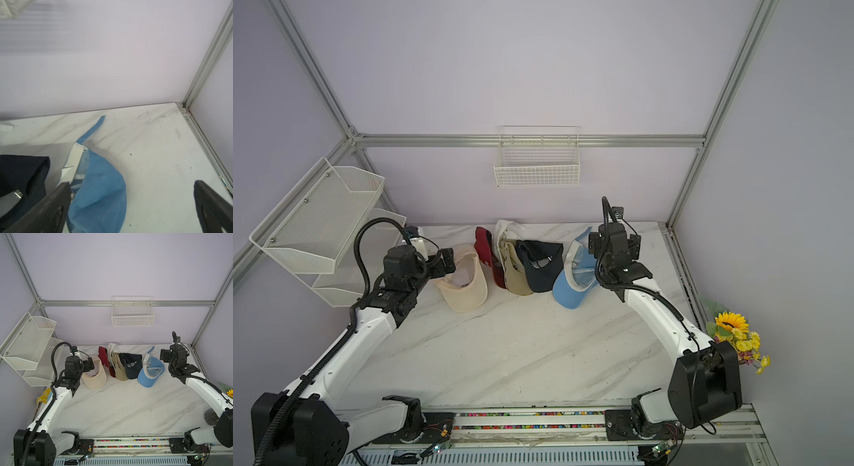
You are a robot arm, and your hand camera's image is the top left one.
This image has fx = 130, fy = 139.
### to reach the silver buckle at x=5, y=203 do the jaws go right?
no

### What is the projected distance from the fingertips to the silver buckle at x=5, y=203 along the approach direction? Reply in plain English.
Moving straight along its axis, the tool tip reaches the level of the silver buckle at x=5, y=203 after 10 cm.

